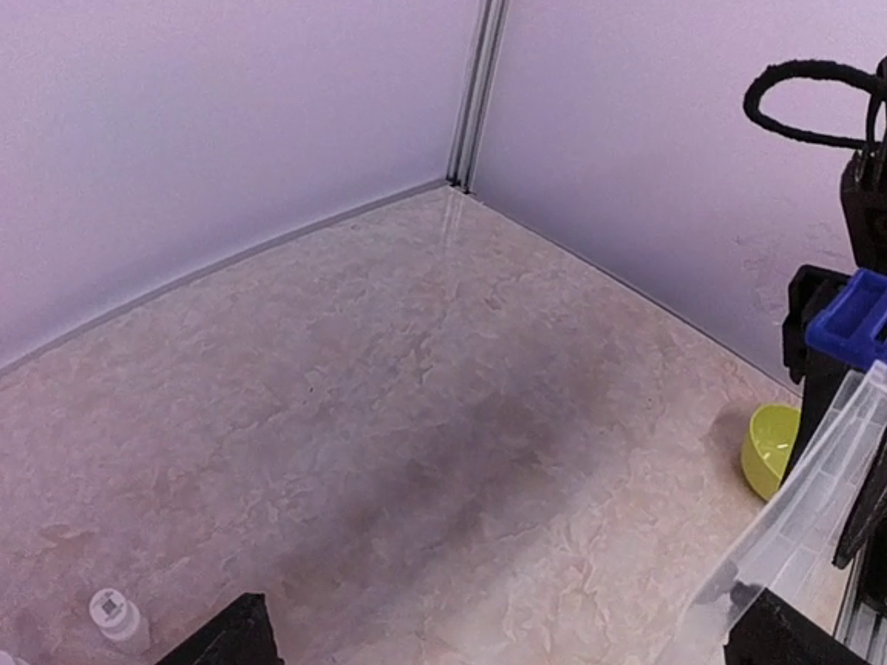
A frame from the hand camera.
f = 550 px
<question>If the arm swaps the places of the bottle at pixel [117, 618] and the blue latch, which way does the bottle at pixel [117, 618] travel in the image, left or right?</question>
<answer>Right</answer>
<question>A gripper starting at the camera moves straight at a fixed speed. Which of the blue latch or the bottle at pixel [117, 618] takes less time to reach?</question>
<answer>The blue latch</answer>
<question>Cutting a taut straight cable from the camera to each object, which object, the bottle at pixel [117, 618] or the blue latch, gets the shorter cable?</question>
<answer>The blue latch</answer>
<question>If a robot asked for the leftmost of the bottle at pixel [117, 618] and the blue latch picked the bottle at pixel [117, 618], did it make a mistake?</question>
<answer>No</answer>
